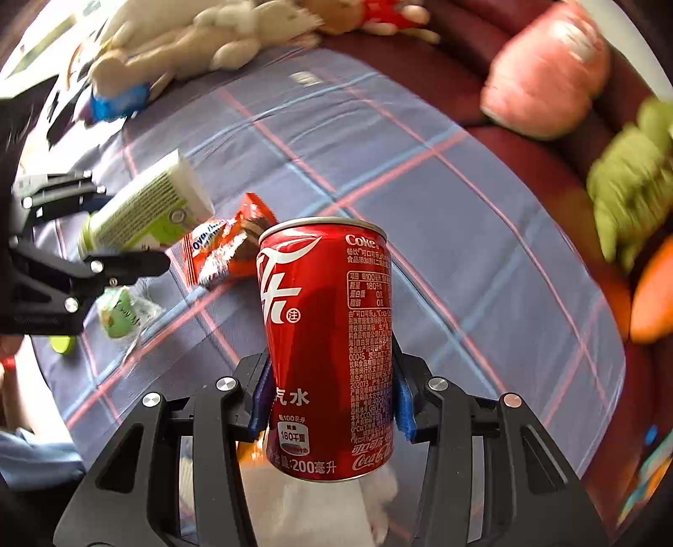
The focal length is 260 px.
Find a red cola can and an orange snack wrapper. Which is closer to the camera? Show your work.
Red cola can: at (323, 270), depth ≈ 7.7 cm
Orange snack wrapper: at (223, 249), depth ≈ 17.0 cm
Depths: 7.7 < 17.0
Answer: red cola can
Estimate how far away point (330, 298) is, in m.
0.075
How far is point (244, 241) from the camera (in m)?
0.170
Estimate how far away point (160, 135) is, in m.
0.258
